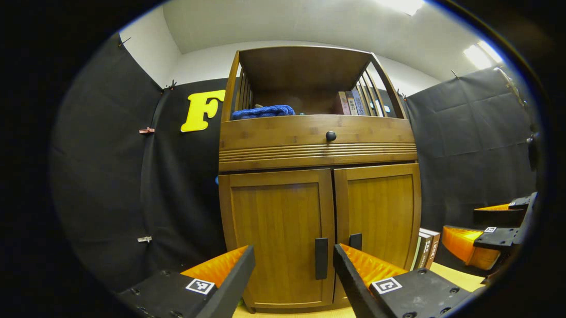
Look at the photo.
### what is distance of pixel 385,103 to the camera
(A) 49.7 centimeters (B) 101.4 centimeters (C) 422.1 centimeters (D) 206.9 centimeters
(B) 101.4 centimeters

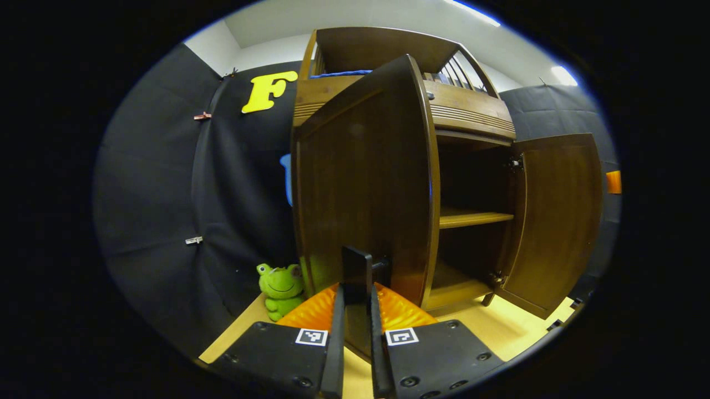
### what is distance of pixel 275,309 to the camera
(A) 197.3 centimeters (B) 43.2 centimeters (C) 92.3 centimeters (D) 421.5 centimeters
(B) 43.2 centimeters

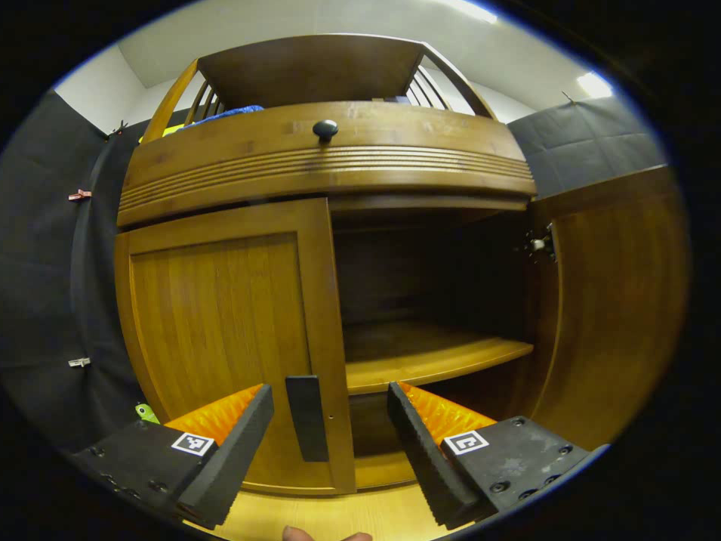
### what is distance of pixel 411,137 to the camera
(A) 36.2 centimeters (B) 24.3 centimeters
(B) 24.3 centimeters

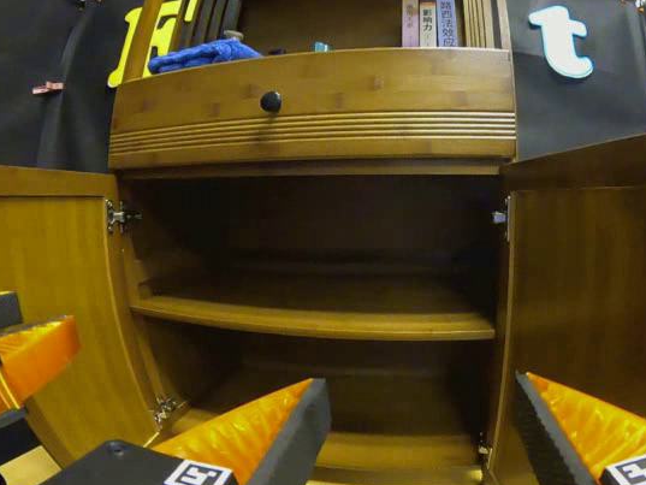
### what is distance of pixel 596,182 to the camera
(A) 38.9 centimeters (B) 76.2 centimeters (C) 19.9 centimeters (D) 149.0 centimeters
(C) 19.9 centimeters

